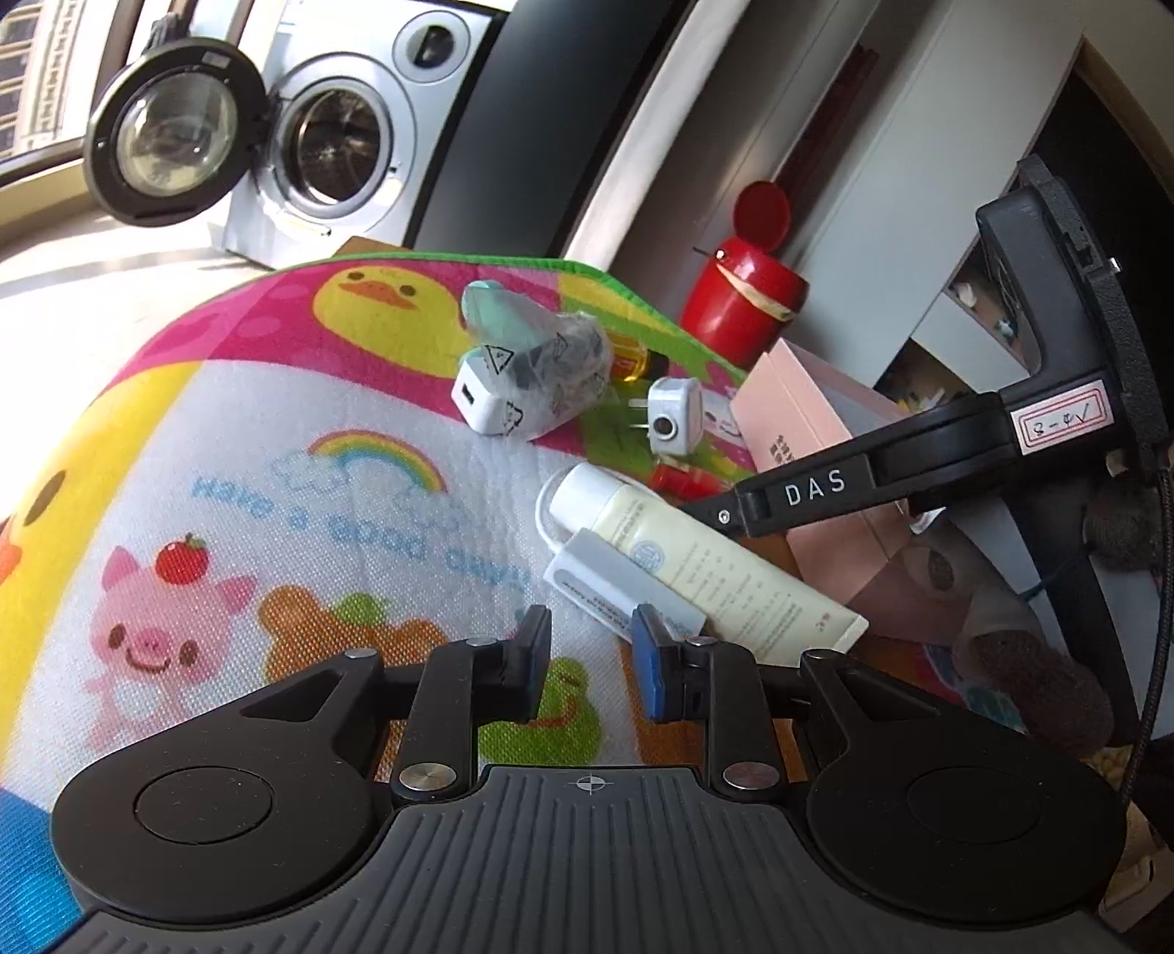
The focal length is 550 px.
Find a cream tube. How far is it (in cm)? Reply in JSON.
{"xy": [704, 565], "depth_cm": 17.3}
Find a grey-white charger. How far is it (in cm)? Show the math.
Position in the image: (673, 415)
Edges: (664, 378), (667, 454)
Span in the image = sqrt((667 - 664)**2 + (454 - 378)**2) = 76 px
True span ~ 4.2 cm
Distance from the camera = focal length * true span / span in the image = 550 * 4.2 / 76 = 30.4 cm
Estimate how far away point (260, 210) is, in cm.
115.1
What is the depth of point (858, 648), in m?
0.253
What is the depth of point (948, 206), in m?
1.252
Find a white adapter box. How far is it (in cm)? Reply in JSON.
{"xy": [616, 587], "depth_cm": 17.4}
